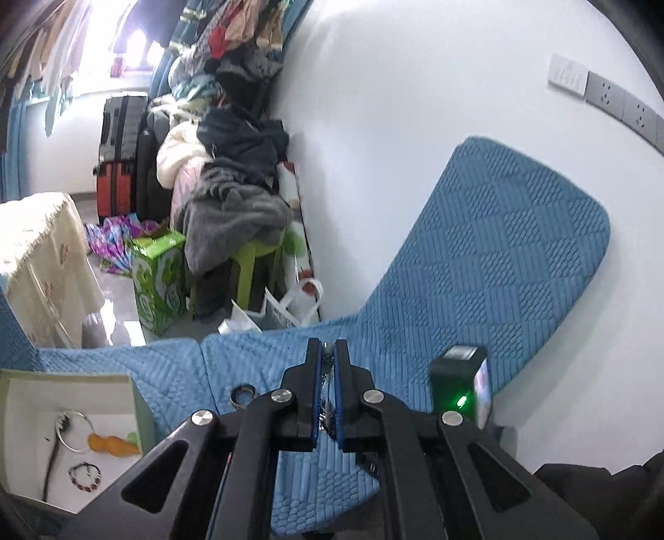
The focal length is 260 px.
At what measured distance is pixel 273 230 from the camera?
722 mm

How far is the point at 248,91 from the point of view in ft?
3.630

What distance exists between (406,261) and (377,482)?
0.423 meters

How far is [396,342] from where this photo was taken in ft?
1.742

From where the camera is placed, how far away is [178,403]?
304mm

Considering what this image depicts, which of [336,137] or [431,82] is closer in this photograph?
[431,82]

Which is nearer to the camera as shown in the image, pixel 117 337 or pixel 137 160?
pixel 117 337

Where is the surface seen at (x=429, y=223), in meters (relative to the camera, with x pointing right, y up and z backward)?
(0.203, 0.109, -0.470)

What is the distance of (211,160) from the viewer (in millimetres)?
833

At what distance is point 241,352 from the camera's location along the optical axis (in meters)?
0.427

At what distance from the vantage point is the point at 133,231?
3.626ft

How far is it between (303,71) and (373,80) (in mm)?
589

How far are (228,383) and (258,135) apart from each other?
926 millimetres

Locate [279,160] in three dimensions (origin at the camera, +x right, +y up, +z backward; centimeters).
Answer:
(-21.0, 52.2, -103.5)

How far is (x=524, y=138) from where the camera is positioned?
317mm

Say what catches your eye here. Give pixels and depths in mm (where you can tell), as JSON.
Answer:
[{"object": "red bead bracelet", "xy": [85, 478]}, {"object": "green light", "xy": [461, 401], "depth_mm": 122}, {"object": "thin bangle", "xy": [77, 432]}, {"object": "orange trinket", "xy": [112, 443]}]

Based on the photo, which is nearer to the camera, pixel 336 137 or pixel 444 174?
pixel 444 174

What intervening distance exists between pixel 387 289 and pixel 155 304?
745 mm
